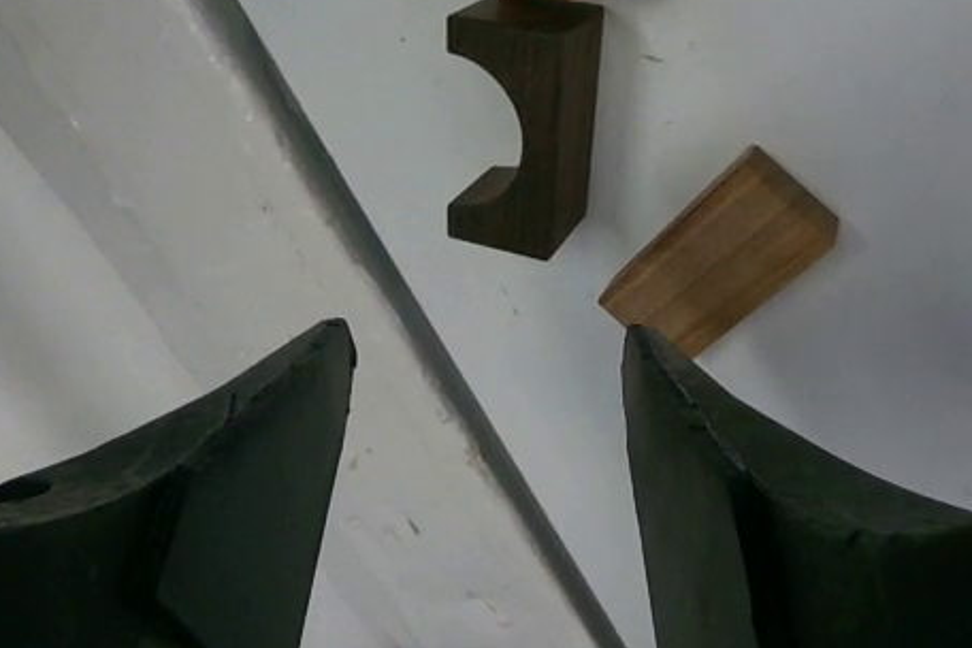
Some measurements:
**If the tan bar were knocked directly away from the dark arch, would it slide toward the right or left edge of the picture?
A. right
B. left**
A

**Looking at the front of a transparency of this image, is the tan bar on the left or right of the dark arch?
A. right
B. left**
A

